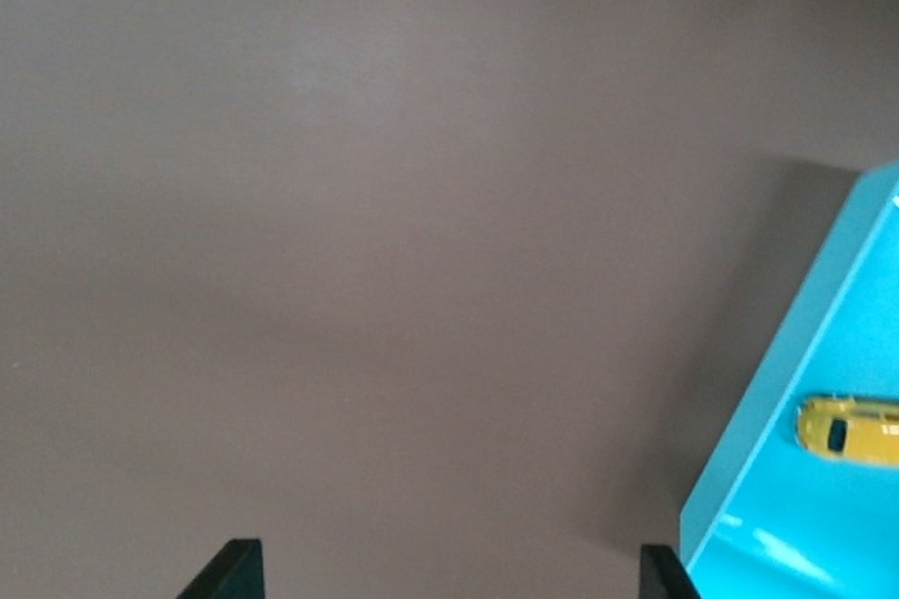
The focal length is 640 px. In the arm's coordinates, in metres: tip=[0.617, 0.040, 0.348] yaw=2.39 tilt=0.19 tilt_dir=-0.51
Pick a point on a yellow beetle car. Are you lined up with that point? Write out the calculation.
Yellow beetle car: at (871, 431)
Going straight down, the gripper lands at: (561, 329)
Gap right in the picture ≈ 0.221 m
Gap up in the picture ≈ -0.064 m
Picture right, in the arm's axes = (cos(yaw), sin(yaw)) = (cos(2.39), sin(2.39)) = (-0.731, 0.683)
Picture up, in the arm's axes = (-sin(yaw), cos(yaw)) = (-0.683, -0.731)
Move = gap right × picture right + gap up × picture up = 0.221 × (-0.731, 0.683) + (-0.064) × (-0.683, -0.731) = (-0.118, 0.198) m
Target = tip + move = (0.617, 0.040) + (-0.118, 0.198) = (0.499, 0.238) m
Length of the move = √((-0.118)² + 0.198²) = 0.230 m
Lined up (within 0.02 m)? 0.230 ≥ 0.02, so no
